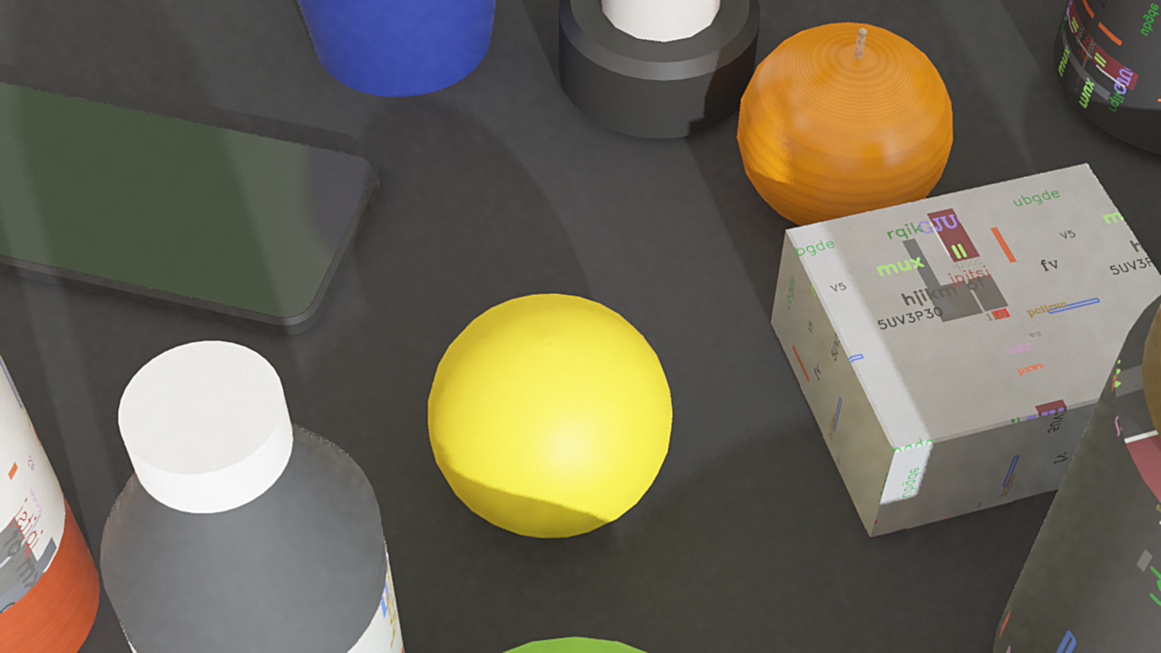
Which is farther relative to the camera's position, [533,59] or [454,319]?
[533,59]

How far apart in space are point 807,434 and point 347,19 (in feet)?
0.667

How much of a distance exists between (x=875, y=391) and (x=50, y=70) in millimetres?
319

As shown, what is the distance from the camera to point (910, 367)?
1.459 ft

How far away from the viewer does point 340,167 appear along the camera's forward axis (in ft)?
1.770

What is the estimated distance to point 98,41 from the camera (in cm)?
58.8

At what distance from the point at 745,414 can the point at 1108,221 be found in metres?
0.120

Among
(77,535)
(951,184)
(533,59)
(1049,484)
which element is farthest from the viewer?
(533,59)

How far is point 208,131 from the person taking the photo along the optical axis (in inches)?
21.62

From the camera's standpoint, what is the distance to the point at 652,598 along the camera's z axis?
0.452 m

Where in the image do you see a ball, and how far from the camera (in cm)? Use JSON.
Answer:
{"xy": [550, 415], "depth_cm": 41.6}

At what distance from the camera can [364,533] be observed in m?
0.334

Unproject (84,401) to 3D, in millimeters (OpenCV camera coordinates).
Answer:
(-149, 22, 491)

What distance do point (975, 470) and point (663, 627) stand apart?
0.096 metres

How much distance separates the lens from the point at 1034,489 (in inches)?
18.47

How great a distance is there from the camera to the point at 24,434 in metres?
0.389

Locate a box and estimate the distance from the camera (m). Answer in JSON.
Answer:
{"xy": [960, 339], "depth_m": 0.451}

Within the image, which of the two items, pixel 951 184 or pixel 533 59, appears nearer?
pixel 951 184

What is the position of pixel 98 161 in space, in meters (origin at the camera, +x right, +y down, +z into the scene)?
(-0.159, -0.054, 0.540)
